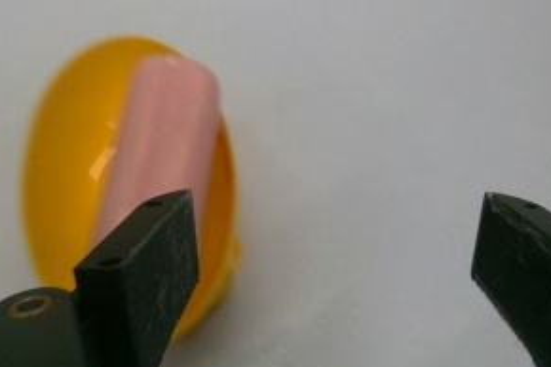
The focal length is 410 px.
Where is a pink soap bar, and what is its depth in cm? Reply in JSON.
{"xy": [171, 115], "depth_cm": 15.4}
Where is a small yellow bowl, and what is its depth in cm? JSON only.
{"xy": [71, 147], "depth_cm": 16.3}
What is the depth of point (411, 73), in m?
0.254
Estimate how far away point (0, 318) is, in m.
0.068
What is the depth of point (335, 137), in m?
0.228
